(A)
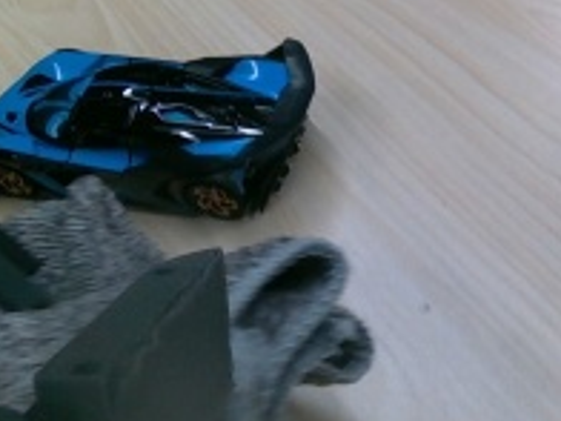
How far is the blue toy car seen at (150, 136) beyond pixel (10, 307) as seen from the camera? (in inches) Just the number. 2.9
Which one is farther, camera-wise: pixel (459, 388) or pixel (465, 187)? pixel (465, 187)
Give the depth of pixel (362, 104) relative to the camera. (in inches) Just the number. 10.6
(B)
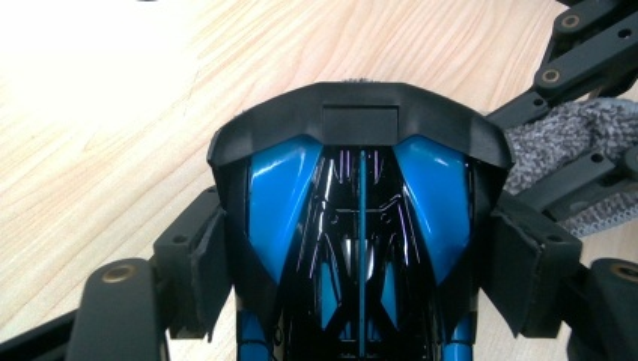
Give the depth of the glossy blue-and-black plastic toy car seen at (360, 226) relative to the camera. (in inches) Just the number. 2.8
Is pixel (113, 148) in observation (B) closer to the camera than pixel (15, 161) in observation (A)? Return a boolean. true
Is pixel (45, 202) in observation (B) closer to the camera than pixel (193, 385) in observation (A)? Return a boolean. false
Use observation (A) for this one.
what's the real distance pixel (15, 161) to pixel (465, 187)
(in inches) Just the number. 6.8
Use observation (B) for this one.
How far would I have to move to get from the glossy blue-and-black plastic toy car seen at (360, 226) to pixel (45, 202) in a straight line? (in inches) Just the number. 7.9
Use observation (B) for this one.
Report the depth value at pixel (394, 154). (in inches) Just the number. 2.9
